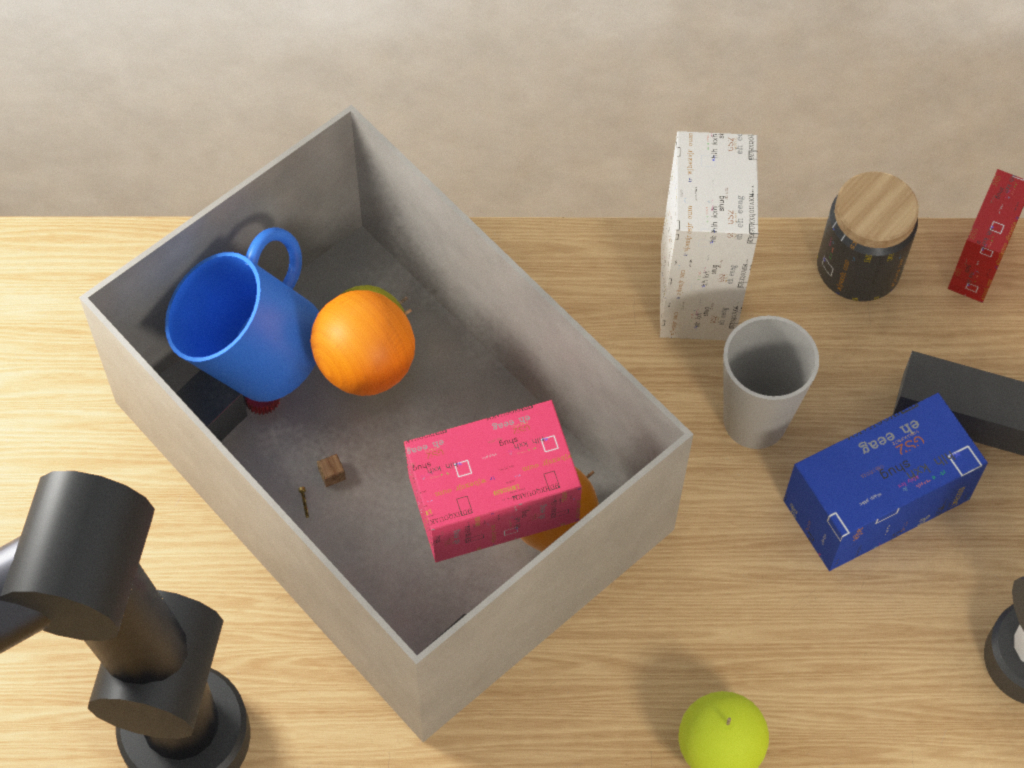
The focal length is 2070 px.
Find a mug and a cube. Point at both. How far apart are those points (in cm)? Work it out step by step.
Mug: at (227, 309), depth ≈ 163.0 cm
Cube: at (213, 403), depth ≈ 162.3 cm
Offset in the image plane ≈ 7.5 cm
Depth offset = 163.0 - 162.3 = 0.7 cm
Straight-line distance = sqrt(offset in the image plane^2 + depth offset^2) = sqrt(7.5^2 + 0.7^2) = 7.5 cm
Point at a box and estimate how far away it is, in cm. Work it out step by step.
Location: (989, 236)
Edge pixels: (964, 295), (1014, 176)
Apparent size = sqrt((1014 - 964)^2 + (295 - 176)^2) = 129 px
True size ≈ 10.6 cm
Distance = focal length * true size / apparent size = 2070 * 10.6 / 129 = 170.1 cm
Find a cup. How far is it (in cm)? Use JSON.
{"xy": [766, 371], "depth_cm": 164.8}
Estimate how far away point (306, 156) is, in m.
1.600
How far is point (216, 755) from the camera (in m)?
1.499
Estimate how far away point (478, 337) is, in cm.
169.1
